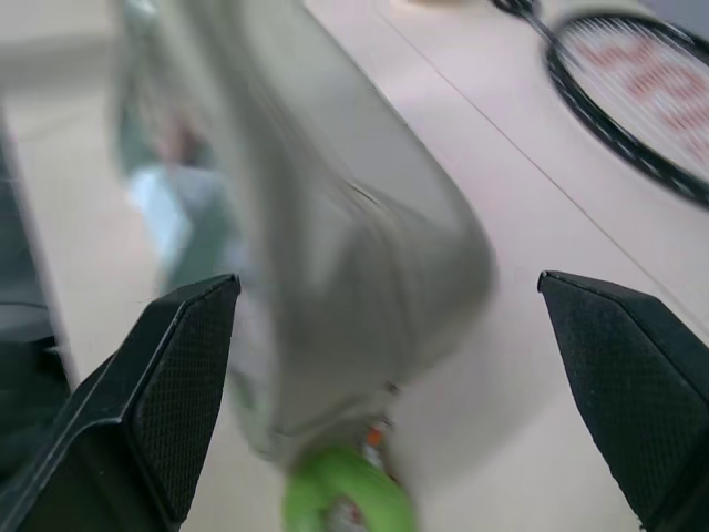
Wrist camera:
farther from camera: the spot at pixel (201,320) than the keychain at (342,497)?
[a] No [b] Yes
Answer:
[a] No
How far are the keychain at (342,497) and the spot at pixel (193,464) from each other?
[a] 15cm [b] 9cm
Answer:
[a] 15cm
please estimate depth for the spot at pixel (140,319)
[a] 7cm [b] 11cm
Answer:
[a] 7cm
